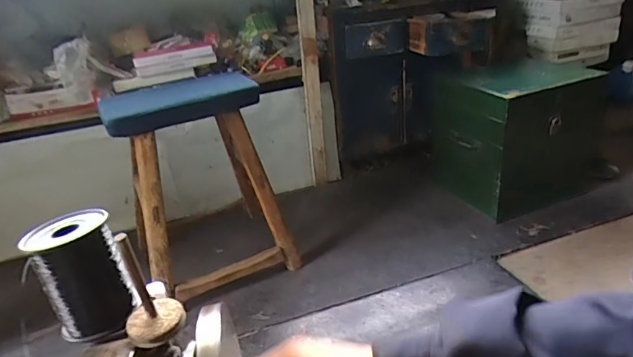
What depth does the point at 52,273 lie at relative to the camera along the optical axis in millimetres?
206

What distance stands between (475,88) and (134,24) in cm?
85.8

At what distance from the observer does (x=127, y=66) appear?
3.930 feet

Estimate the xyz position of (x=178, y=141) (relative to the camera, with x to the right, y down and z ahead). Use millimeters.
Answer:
(-384, -103, 1242)

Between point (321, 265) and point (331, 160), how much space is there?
1.427 feet

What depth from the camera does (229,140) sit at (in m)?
1.068

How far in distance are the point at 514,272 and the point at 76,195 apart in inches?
46.15

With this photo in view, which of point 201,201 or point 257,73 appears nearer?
point 257,73

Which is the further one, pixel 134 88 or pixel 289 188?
pixel 289 188

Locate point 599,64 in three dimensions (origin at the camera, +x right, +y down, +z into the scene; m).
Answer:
(0.723, -0.291, 1.144)

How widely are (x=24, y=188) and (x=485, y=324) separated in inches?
49.99

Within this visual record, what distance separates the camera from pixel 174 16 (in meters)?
1.202

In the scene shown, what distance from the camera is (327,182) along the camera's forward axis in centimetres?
149.1

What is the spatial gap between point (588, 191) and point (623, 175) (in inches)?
4.32

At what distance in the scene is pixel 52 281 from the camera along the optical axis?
0.681 feet

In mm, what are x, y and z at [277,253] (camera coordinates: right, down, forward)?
(-99, 189, 1126)

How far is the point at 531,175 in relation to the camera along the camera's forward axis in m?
1.089

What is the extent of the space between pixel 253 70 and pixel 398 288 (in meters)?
0.668

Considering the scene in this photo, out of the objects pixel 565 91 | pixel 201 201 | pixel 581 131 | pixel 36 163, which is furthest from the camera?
pixel 201 201

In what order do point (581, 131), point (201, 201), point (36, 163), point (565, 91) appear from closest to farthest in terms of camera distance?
1. point (565, 91)
2. point (581, 131)
3. point (36, 163)
4. point (201, 201)

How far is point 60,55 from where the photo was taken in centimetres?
104.4

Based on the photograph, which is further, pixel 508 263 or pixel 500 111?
pixel 508 263

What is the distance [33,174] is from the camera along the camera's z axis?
3.932 feet
